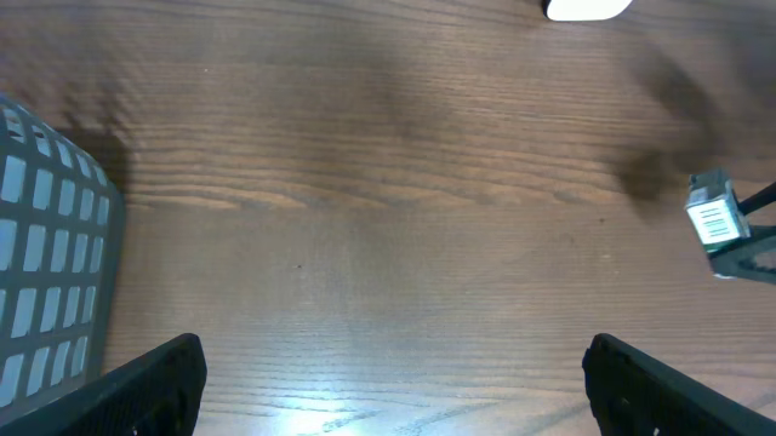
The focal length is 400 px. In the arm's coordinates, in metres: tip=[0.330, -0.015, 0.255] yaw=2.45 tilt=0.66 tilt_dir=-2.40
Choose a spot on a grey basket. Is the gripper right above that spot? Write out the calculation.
Grey basket: pixel (61, 199)
Where the gripper would land: (357, 313)
Offset right in the image ≈ -0.193 m
Offset up in the image ≈ 0.074 m
Image right, in the arm's axes = (cos(yaw), sin(yaw)) = (cos(2.45), sin(2.45)) = (-0.770, 0.638)
Image up, in the arm's axes = (-sin(yaw), cos(yaw)) = (-0.638, -0.770)
Move = offset right × image right + offset up × image up = -0.193 × (-0.770, 0.638) + 0.074 × (-0.638, -0.770) = (0.101, -0.180) m
New position = tip + move = (0.330, -0.015) + (0.101, -0.180) = (0.431, -0.195) m
Length of the move = √(0.101² + (-0.180)²) = 0.206 m
Lined up (within 0.02 m)? 0.206 ≥ 0.02, so no
